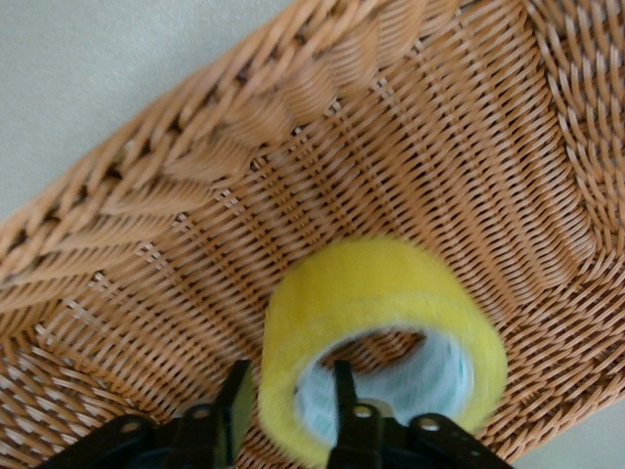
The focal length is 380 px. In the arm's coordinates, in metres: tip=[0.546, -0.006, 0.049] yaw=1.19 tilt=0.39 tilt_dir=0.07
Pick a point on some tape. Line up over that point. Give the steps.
Tape: pixel (361, 287)
Spot straight below the gripper: (291, 381)
Error right in the image ~ 0.032 m
Error up in the image ~ 0.040 m
Image right, in the arm's axes = (cos(yaw), sin(yaw)) = (cos(1.19), sin(1.19)) = (0.372, 0.928)
Image up, in the arm's axes = (-sin(yaw), cos(yaw)) = (-0.928, 0.372)
Move = error right * image right + error up * image up = 0.032 * (0.372, 0.928) + 0.040 * (-0.928, 0.372) = (-0.025, 0.045) m
Target = tip + move = (0.546, -0.006) + (-0.025, 0.045) = (0.521, 0.039) m
Distance to move = sqrt((-0.025)**2 + 0.045**2) = 0.051 m
Lined up before the move (within 0.02 m)? 0.051 >= 0.02, so no
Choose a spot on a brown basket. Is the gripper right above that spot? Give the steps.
Brown basket: pixel (454, 127)
Spot straight below the gripper: (291, 381)
Error right in the image ~ 0.090 m
Error up in the image ~ 0.096 m
Image right, in the arm's axes = (cos(yaw), sin(yaw)) = (cos(1.19), sin(1.19)) = (0.372, 0.928)
Image up, in the arm's axes = (-sin(yaw), cos(yaw)) = (-0.928, 0.372)
Move = error right * image right + error up * image up = 0.090 * (0.372, 0.928) + 0.096 * (-0.928, 0.372) = (-0.056, 0.119) m
Target = tip + move = (0.546, -0.006) + (-0.056, 0.119) = (0.490, 0.113) m
Distance to move = sqrt((-0.056)**2 + 0.119**2) = 0.132 m
Lined up (within 0.02 m)? 0.132 >= 0.02, so no
